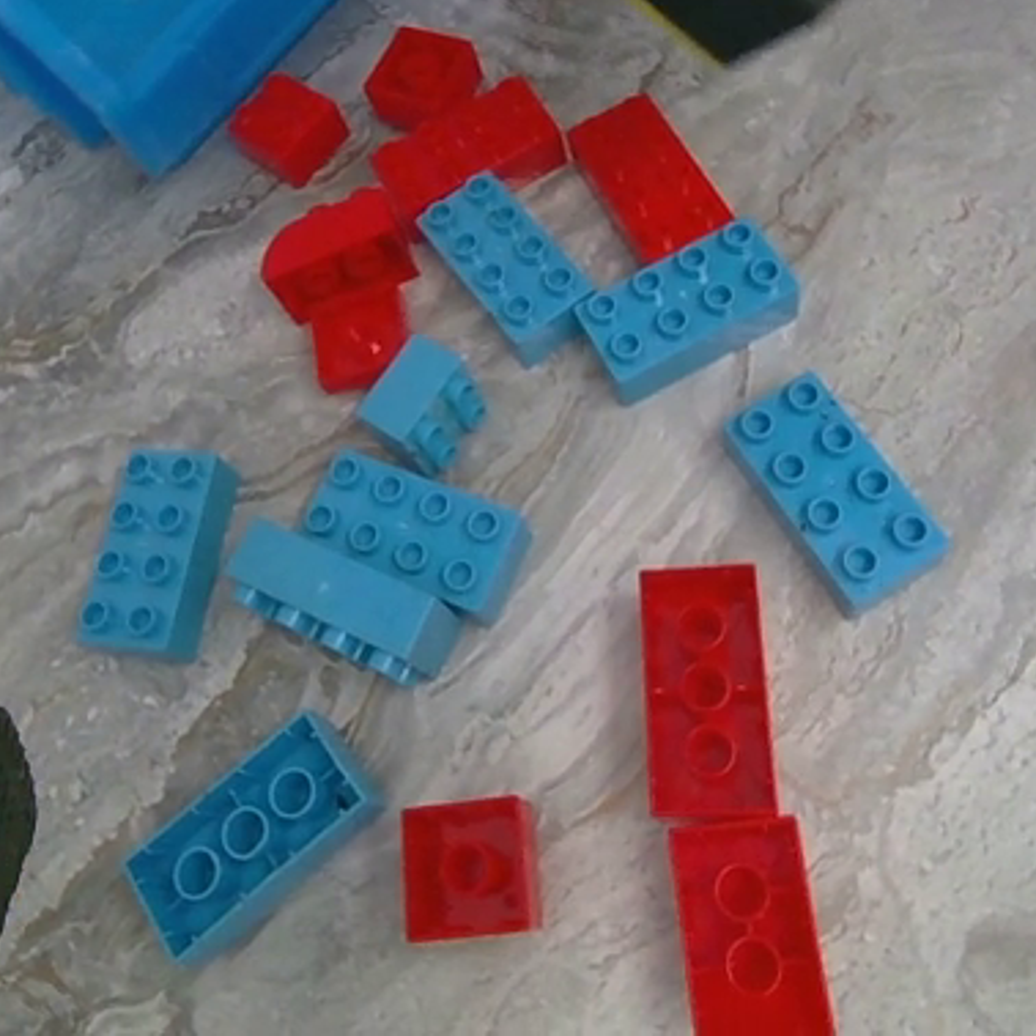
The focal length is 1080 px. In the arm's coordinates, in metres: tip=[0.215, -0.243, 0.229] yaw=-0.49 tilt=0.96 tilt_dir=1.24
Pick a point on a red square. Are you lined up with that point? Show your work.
Red square: at (470, 870)
Spot straight below the gripper: (715, 897)
Gap right in the image ≈ -0.061 m
Gap up in the image ≈ 0.007 m
Image right, in the arm's axes = (cos(yaw), sin(yaw)) = (cos(-0.49), sin(-0.49)) = (0.882, -0.471)
Image up, in the arm's axes = (-sin(yaw), cos(yaw)) = (0.471, 0.882)
Move = gap right × image right + gap up × image up = -0.061 × (0.882, -0.471) + 0.007 × (0.471, 0.882) = (-0.051, 0.035) m
Goal = tip + move = (0.215, -0.243) + (-0.051, 0.035) = (0.164, -0.208) m
Length of the move = √((-0.051)² + 0.035²) = 0.062 m
Lined up (within 0.02 m)? 0.062 ≥ 0.02, so no
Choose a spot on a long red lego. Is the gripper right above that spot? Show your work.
Long red lego: at (708, 708)
Spot straight below the gripper: (715, 897)
Gap right in the image ≈ 0.002 m
Gap up in the image ≈ 0.044 m
Image right, in the arm's axes = (cos(yaw), sin(yaw)) = (cos(-0.49), sin(-0.49)) = (0.882, -0.471)
Image up, in the arm's axes = (-sin(yaw), cos(yaw)) = (0.471, 0.882)
Move = gap right × image right + gap up × image up = 0.002 × (0.882, -0.471) + 0.044 × (0.471, 0.882) = (0.022, 0.038) m
Goal = tip + move = (0.215, -0.243) + (0.022, 0.038) = (0.237, -0.205) m
Length of the move = √(0.022² + 0.038²) = 0.044 m
Lined up (within 0.02 m)? 0.044 ≥ 0.02, so no
